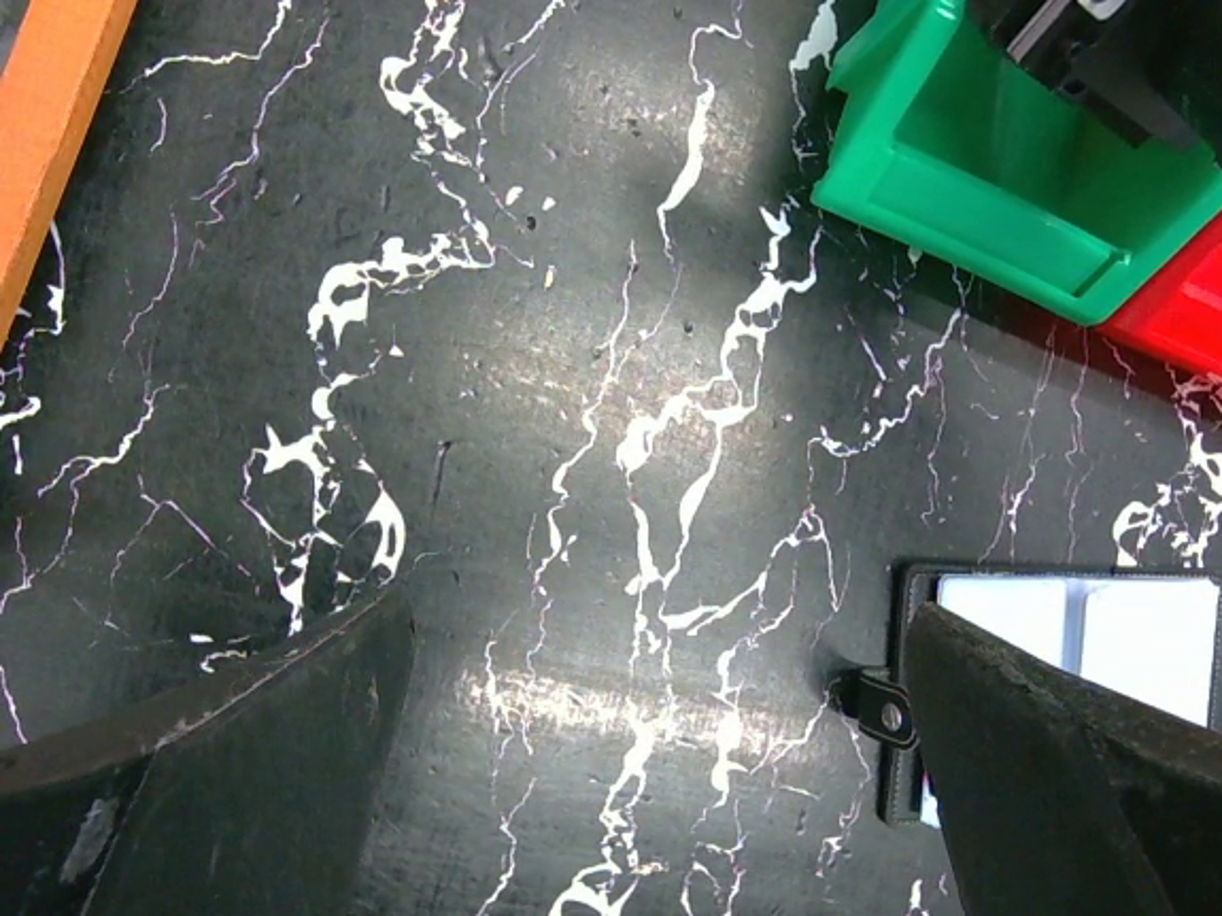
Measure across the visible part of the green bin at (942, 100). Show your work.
Real size ≈ 13.1 cm
Edges: (833, 67), (1160, 265)
Apparent size = √((1160 - 833)² + (265 - 67)²) = 382 px
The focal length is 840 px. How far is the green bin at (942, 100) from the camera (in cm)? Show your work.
Distance = focal length × real size / apparent size = 840 × 13.1 / 382 = 28.8 cm
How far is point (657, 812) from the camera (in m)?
0.301
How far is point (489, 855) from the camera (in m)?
0.285
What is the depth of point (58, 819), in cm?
6.4
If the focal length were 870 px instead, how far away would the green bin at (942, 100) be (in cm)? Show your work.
Distance = focal length × real size / apparent size = 870 × 13.1 / 382 = 29.8 cm
